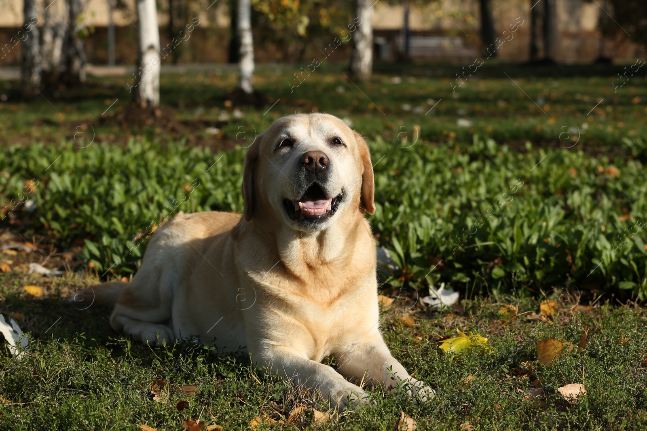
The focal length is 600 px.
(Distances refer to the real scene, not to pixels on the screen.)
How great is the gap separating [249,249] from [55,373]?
1.24 metres

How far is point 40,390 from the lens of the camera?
3104 millimetres

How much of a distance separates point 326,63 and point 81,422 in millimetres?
28064

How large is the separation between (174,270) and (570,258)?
9.74 feet

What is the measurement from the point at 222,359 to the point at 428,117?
9608 mm

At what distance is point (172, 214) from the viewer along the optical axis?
5.63m

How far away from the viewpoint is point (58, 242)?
5680 millimetres

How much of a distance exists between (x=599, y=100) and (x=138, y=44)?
10837mm

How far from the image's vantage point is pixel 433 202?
5.90 meters

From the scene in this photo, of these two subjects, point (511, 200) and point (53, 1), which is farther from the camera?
point (53, 1)

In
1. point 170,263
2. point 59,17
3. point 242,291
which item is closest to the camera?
point 242,291

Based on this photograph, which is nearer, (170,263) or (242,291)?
(242,291)

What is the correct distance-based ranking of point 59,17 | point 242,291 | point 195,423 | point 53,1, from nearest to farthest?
point 195,423, point 242,291, point 53,1, point 59,17

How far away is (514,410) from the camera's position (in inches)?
112

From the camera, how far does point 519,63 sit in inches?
899

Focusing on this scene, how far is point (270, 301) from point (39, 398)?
1239 millimetres

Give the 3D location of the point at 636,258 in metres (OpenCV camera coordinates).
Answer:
(2.27, 0.31, 4.34)

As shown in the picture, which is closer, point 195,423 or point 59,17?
point 195,423

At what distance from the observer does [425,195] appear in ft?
20.0

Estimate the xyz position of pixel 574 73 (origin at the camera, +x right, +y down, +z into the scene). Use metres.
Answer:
(8.20, -4.64, 19.55)

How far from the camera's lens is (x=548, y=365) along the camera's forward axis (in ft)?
10.8

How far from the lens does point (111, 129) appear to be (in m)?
9.80

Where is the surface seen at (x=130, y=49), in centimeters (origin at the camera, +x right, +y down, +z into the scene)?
(-1089, -935, 3372)
